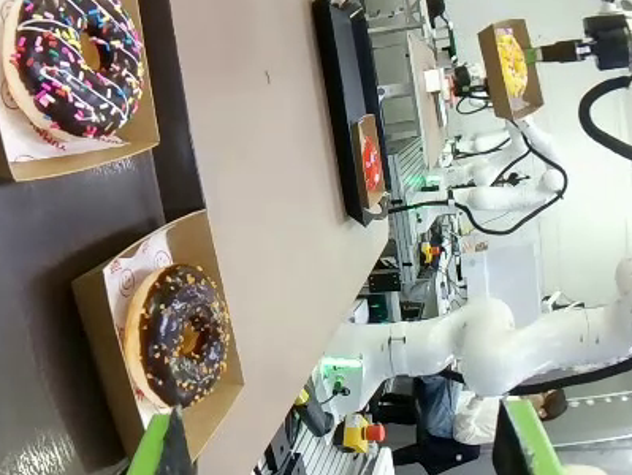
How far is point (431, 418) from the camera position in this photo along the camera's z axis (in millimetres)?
3257

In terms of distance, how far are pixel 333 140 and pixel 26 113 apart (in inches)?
24.81

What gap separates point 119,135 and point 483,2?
434.0cm

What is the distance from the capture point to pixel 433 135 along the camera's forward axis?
8.844 ft

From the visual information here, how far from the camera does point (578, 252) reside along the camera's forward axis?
4087 mm

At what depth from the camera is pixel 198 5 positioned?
0.478 metres

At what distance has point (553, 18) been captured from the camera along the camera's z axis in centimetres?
395.8

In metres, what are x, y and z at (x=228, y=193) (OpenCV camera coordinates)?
(-0.079, -0.039, 0.516)

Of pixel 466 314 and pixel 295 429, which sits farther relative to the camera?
pixel 466 314

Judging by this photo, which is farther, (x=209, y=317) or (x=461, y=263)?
(x=461, y=263)

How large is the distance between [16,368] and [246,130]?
1.177ft

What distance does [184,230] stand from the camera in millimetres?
396

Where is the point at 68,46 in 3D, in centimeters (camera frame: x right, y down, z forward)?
(-12.2, -9.3, 25.5)

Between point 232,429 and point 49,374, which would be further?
point 232,429

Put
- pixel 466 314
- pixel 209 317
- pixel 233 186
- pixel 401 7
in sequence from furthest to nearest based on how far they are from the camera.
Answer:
1. pixel 401 7
2. pixel 466 314
3. pixel 233 186
4. pixel 209 317

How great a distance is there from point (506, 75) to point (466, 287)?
80.73 inches

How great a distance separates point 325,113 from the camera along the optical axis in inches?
32.77

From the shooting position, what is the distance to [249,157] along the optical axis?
0.563 meters

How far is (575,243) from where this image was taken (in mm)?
4087

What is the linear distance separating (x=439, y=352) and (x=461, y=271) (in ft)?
5.994

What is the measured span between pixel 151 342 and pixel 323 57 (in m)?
0.615

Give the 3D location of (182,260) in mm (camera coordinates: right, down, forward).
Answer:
(-94, 16, 398)

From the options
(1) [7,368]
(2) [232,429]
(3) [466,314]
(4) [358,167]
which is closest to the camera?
(1) [7,368]
